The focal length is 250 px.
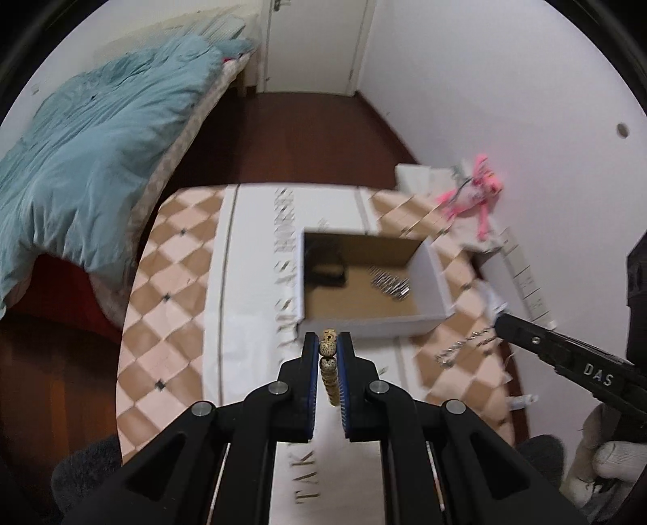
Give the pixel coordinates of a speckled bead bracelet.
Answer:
(328, 366)

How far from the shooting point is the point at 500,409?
0.27m

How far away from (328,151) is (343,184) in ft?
1.01

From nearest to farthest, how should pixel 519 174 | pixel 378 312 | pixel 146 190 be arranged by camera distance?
pixel 378 312 < pixel 146 190 < pixel 519 174

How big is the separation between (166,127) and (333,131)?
1.27 metres

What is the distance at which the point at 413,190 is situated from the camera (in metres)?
0.89

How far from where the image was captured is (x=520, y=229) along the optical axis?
2.166ft

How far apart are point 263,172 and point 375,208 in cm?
88.3

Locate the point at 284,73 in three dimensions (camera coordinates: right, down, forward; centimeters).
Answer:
(-36.4, -177.4, 163.9)

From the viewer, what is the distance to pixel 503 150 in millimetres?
657

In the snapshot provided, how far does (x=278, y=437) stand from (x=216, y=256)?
319mm

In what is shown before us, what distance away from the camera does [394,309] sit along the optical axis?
33.3 cm

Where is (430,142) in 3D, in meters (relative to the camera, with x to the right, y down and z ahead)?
(0.555, -0.699, 1.094)

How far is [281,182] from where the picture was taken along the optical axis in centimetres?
110.1

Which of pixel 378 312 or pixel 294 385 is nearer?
pixel 294 385

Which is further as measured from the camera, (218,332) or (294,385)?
(218,332)

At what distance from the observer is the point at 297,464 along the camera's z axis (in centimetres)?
21.4

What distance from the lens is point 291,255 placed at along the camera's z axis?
0.36 m

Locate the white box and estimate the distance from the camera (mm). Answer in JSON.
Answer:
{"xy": [364, 323], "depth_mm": 247}
